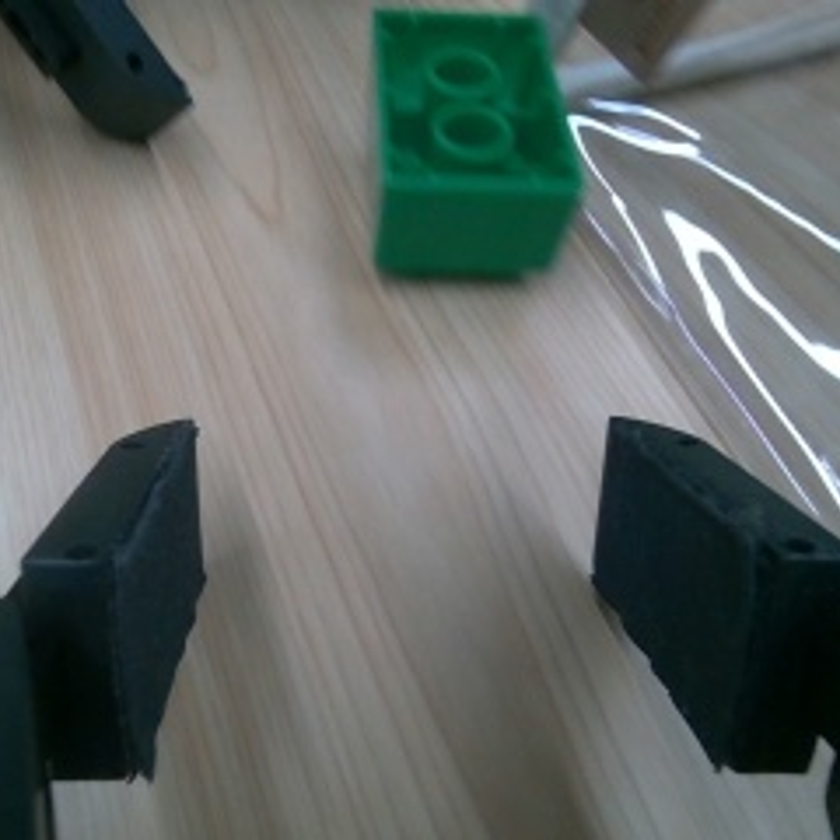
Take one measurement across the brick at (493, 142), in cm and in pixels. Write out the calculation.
Physical size ≈ 3.0 cm
Edges: (381, 144), (570, 141)
Size in the image = √((570 − 381)² + (144 − 141)²) = 189 px
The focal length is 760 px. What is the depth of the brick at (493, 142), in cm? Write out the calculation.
Depth = focal length × physical size ÷ size in the image = 760 × 3.0 ÷ 189 = 12.1 cm
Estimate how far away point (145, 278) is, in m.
0.14
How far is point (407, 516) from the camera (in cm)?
11.2
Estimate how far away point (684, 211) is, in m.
0.15
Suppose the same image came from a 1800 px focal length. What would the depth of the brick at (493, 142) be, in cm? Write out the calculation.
Depth = focal length × physical size ÷ size in the image = 1800 × 3.0 ÷ 189 = 28.6 cm
